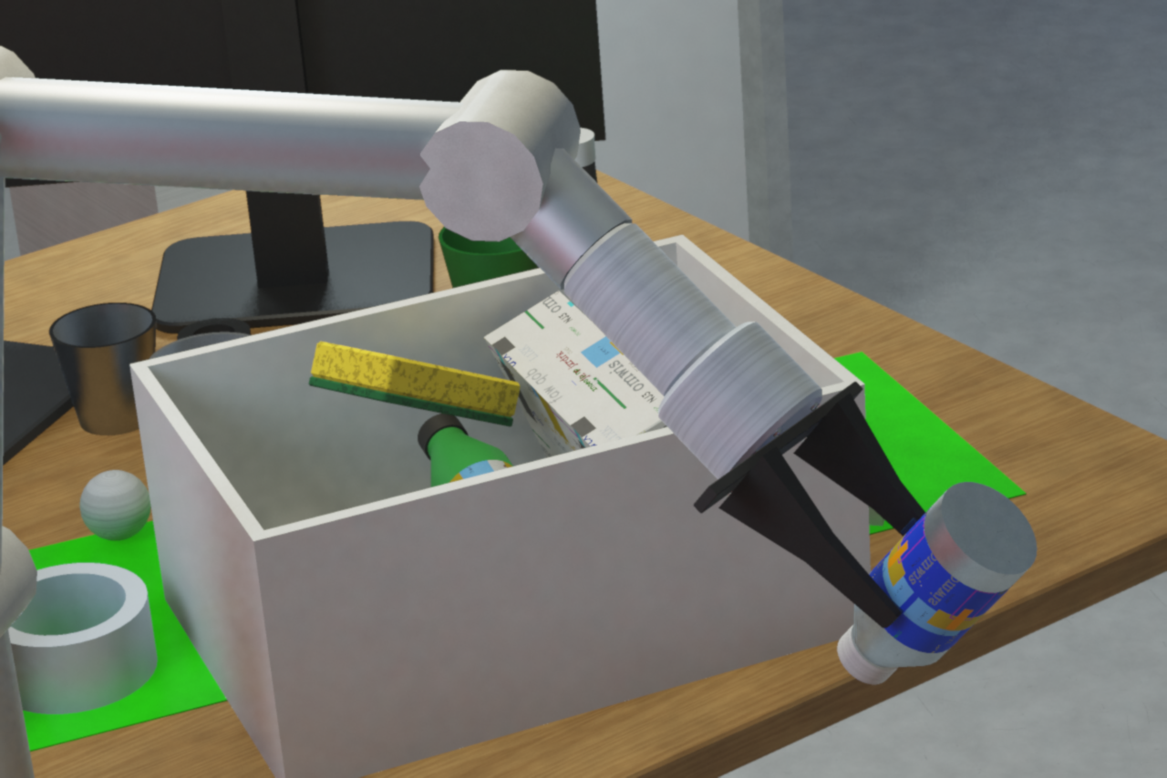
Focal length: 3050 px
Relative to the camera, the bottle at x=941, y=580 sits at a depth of 1.41 meters.
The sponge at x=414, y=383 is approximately 0.03 meters in width.
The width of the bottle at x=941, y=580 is 0.05 meters.
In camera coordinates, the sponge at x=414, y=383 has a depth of 1.84 meters.
